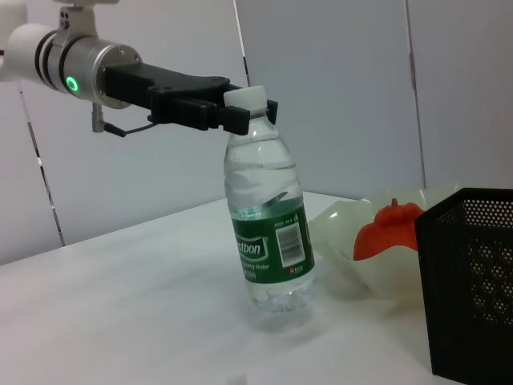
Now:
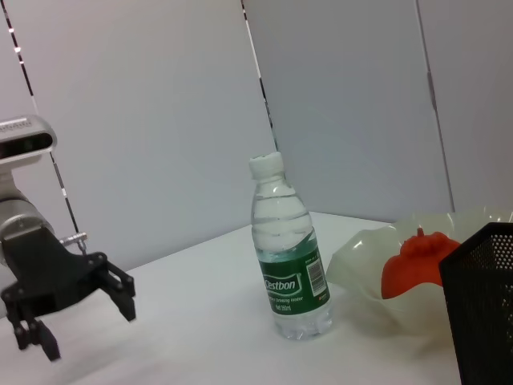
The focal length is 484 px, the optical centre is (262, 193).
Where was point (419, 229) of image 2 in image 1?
[394, 200]
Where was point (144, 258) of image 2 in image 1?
[116, 225]
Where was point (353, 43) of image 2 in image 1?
[339, 20]
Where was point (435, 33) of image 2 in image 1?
[420, 13]
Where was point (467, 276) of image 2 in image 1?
[441, 231]
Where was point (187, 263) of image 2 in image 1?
[161, 231]
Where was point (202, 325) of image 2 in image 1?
[175, 286]
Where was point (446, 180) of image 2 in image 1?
[421, 160]
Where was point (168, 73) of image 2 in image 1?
[151, 38]
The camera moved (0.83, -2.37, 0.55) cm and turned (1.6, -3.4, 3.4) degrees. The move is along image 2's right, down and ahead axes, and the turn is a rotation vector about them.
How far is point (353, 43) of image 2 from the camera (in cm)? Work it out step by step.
Match in image 1: (339, 20)
Lens distortion: small
Without the rotation = (339, 20) rotated by (-1.6, 3.4, -3.4) degrees = (358, 28)
Disparity in y = 28 − 43 = -15 px
Pixels from centre = 28 − 193 = -165 px
Depth = (focal length × move down − pixels from centre × move ahead) / disparity = (484 × (-2.37) − (-165) × 0.55) / (-15) = (-1147.08 − (-90.75)) / (-15) = -1056.33 / (-15) = 70.4 cm
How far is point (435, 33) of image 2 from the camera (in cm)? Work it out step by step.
Match in image 1: (420, 13)
Lens distortion: small
Without the rotation = (420, 13) rotated by (-1.6, 3.4, -3.4) degrees = (440, 15)
Disparity in y = 15 − 33 = -18 px
Pixels from centre = 15 − 193 = -178 px
Depth = (focal length × move down − pixels from centre × move ahead) / disparity = (484 × (-2.37) − (-178) × 0.55) / (-18) = (-1147.08 − (-97.9)) / (-18) = -1049.18 / (-18) = 58.3 cm
